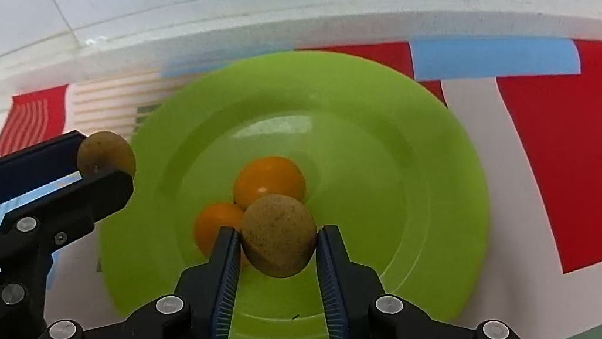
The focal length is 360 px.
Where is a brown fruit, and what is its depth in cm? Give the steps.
Pixel: (277, 227)
Edge pixels: (265, 273), (290, 197)
Span in the image = √((290 − 265)² + (273 − 197)²) = 80 px
True span ≈ 2.7 cm
Distance from the camera = focal length × true span ÷ span in the image = 360 × 2.7 ÷ 80 = 12.2 cm
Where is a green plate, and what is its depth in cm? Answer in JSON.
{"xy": [391, 169], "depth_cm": 19.9}
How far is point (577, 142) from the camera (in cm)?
18.9
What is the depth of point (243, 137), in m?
0.232
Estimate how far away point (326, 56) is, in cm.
24.6
